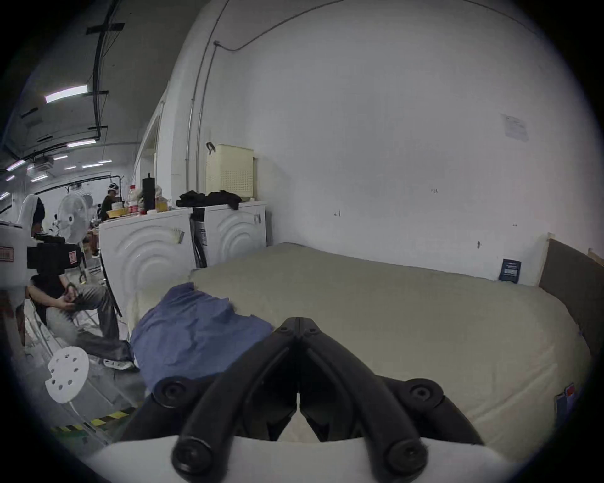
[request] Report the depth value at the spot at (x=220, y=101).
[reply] 1.64 metres
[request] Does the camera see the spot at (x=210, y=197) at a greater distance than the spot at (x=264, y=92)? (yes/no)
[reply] no
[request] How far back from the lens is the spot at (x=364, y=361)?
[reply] 0.35 metres
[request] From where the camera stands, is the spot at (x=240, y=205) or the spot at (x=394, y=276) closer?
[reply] the spot at (x=394, y=276)
